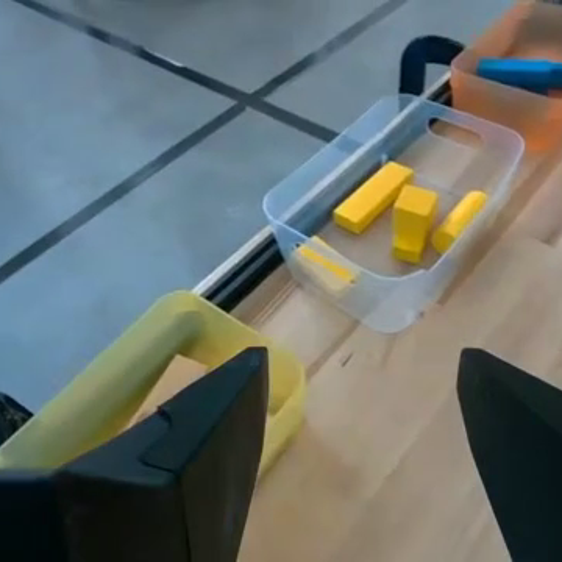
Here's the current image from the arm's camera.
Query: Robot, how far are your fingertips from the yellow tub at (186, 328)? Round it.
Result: 0.30 metres.
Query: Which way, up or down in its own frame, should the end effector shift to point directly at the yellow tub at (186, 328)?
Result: Down.
